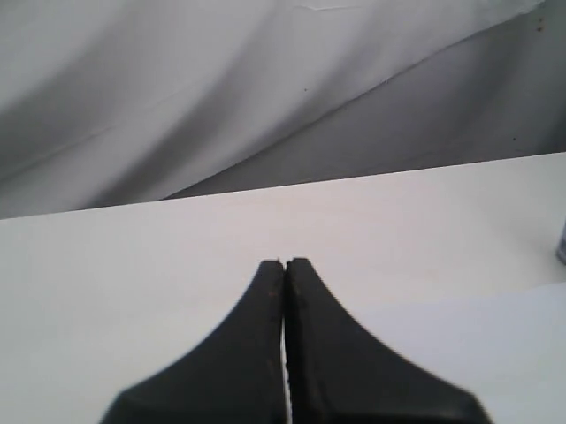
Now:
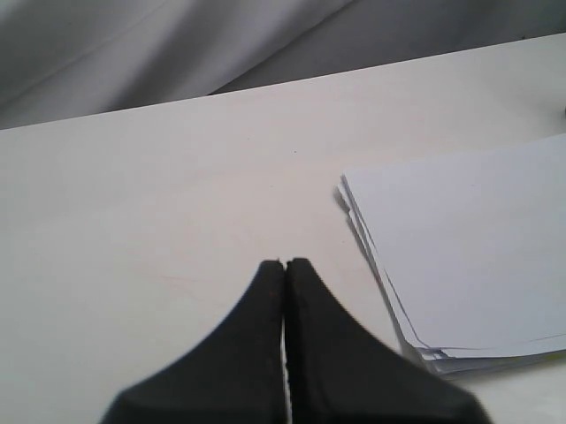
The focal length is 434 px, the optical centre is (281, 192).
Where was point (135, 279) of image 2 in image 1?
out of view
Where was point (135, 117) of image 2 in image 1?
[137, 216]
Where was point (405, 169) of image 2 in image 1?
[400, 310]
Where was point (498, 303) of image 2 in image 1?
out of view
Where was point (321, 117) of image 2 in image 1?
[319, 233]
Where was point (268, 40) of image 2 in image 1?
[270, 131]
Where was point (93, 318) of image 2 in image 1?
out of view
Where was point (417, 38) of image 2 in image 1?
[412, 134]
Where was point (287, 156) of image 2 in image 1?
hidden
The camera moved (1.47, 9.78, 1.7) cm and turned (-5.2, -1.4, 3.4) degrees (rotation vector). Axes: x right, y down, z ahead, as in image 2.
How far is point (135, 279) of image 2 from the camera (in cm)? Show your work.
Match in image 1: out of view, so can't triangulate
Estimated depth ~ 37.1 cm
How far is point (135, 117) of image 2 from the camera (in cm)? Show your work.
Match in image 1: (137, 216)
Lens distortion: small
Without the rotation = (137, 216) rotated by (5.2, 1.4, -3.4) degrees = (149, 185)
Shift in y = 185 - 117 = 68 px
Pixels from centre = 185 - 192 = -7 px
Depth = (focal length * move down - pixels from centre * move ahead) / shift = (434 * 9.78 - (-7) * 1.7) / 68 = (4244.52 - (-11.9)) / 68 = 4256.42 / 68 = 62.6 cm
